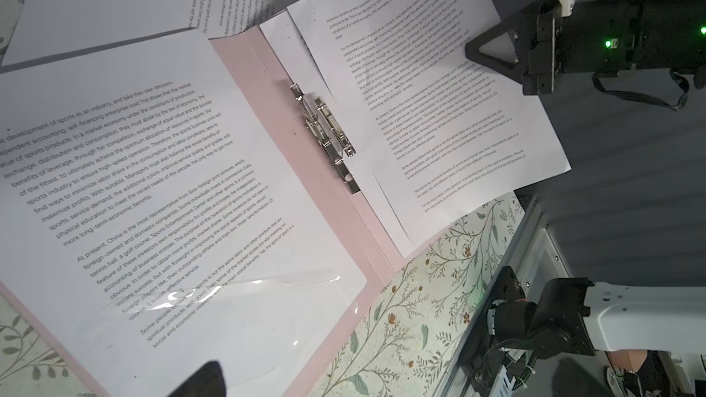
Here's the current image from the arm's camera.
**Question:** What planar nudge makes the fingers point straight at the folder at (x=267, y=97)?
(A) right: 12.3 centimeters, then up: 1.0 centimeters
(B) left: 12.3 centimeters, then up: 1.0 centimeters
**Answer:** (B) left: 12.3 centimeters, then up: 1.0 centimeters

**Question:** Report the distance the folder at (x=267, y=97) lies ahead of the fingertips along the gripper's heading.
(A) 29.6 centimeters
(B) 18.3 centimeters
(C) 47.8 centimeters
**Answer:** (A) 29.6 centimeters

